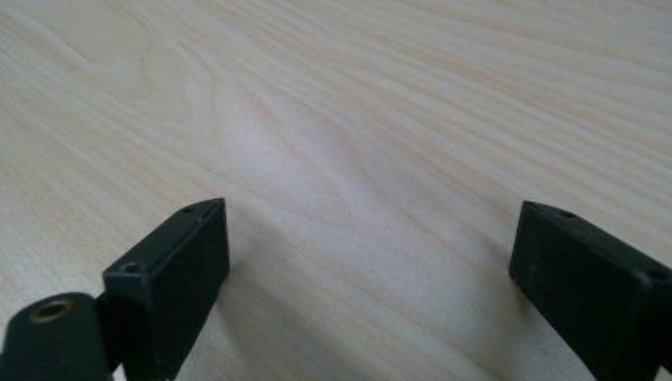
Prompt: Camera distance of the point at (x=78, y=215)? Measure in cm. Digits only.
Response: 11.1

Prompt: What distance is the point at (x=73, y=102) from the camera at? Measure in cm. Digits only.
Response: 13.4

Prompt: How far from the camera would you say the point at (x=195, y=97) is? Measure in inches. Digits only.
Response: 5.3

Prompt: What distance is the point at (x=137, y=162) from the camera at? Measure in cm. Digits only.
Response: 12.1

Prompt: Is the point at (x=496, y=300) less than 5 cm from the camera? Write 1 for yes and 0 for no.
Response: 0

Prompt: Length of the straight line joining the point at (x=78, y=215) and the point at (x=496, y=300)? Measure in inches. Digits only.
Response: 5.2

